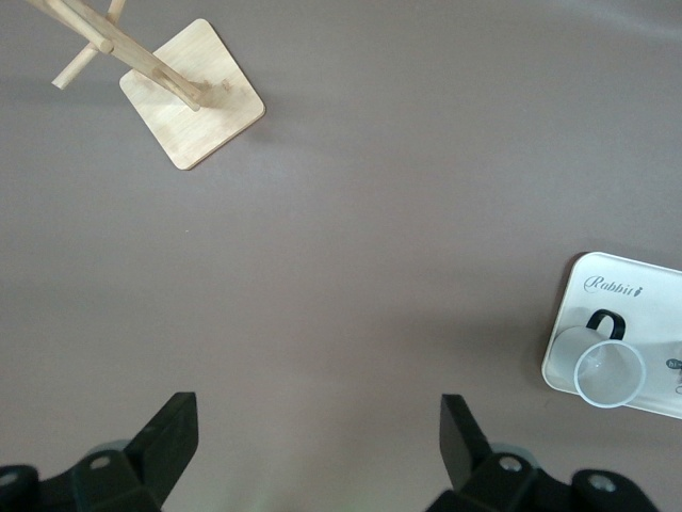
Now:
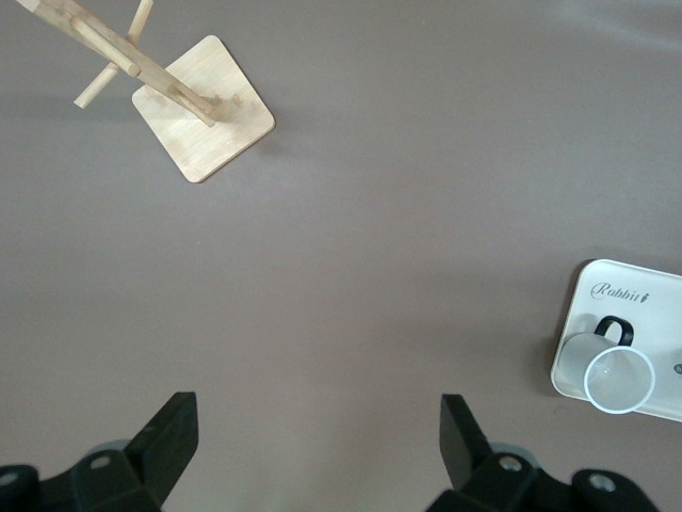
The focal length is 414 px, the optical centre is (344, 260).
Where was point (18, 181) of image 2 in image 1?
[4, 166]
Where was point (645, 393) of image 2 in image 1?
[635, 387]
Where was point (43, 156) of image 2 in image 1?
[29, 141]
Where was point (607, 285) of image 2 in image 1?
[601, 278]
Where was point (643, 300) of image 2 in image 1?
[636, 294]
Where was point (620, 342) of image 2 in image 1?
[612, 336]
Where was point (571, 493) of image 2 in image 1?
on the gripper
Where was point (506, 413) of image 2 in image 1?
[496, 406]
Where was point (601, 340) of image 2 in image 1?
[593, 334]
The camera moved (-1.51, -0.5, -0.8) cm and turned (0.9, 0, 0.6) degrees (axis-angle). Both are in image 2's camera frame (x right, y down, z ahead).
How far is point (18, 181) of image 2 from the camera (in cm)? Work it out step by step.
Same point in image 1: (4, 166)
Lens distortion: small
With the camera's turn undone = (4, 166) rotated by (-0.9, 0, -0.6) degrees = (4, 176)
Shift in x = 4 − 18 = -14 px
Pixels from centre = 4 − 344 = -340 px
Depth = (focal length × move right − pixels from centre × move ahead) / shift = (414 × (-1.51) − (-340) × (-0.8)) / (-14) = (-625.14 − 272) / (-14) = -897.14 / (-14) = 64.1 cm
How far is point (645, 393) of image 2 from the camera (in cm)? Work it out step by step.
Same point in image 1: (635, 387)
Lens distortion: small
With the camera's turn undone = (635, 387) rotated by (-0.9, 0, -0.6) degrees = (638, 391)
Shift in x = 638 − 645 = -7 px, too small to triangulate
Depth by eye ≈ 55.9 cm
